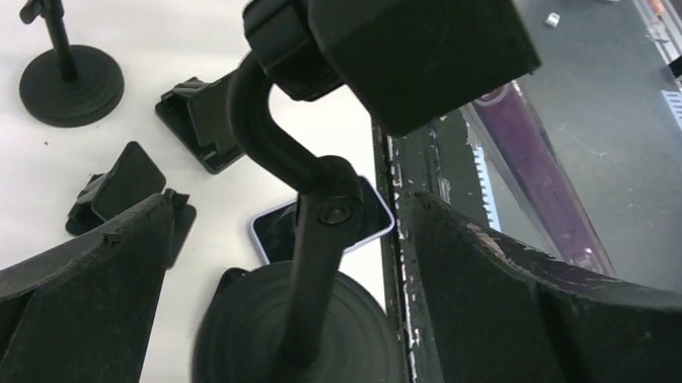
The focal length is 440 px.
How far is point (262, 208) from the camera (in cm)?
48.0
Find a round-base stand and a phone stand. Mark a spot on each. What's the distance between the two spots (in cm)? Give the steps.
Round-base stand: at (67, 103), depth ≈ 48.9 cm
Phone stand: at (193, 105), depth ≈ 41.8 cm
Gap across the image ≈ 15.8 cm
Depth gap = 48.9 - 41.8 = 7.1 cm
Straight-line distance = √(gap across the image² + depth gap²) = √(15.8² + 7.1²) = 17.3 cm
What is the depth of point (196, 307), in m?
0.418
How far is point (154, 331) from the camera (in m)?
0.401
